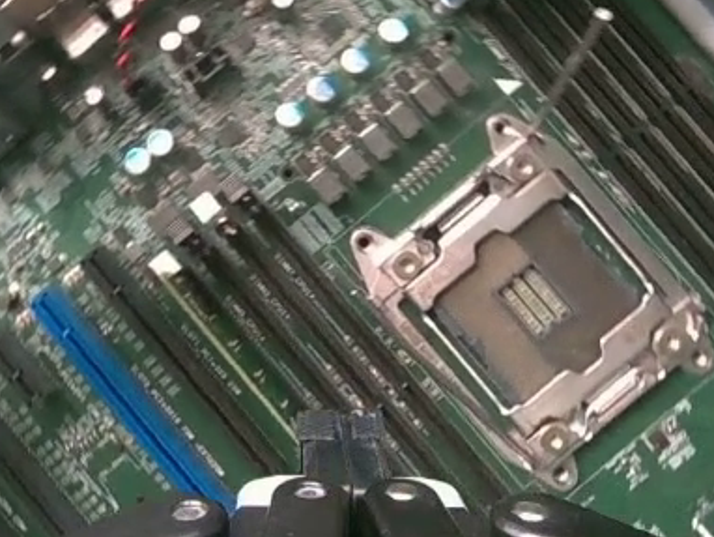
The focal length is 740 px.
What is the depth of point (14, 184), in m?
0.237
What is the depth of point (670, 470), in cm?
22.7
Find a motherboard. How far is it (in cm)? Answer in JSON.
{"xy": [344, 203], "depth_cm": 23.3}
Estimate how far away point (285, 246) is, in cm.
22.7
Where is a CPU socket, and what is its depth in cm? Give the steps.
Position in the image: (535, 305)
Edge pixels: (446, 196), (624, 408)
Apparent span = √((624 − 446)² + (408 − 196)²) = 277 px
Physical span ≈ 8.5 cm
Distance from the camera = focal length × physical span ÷ apparent span = 740 × 8.5 ÷ 277 = 22.7 cm
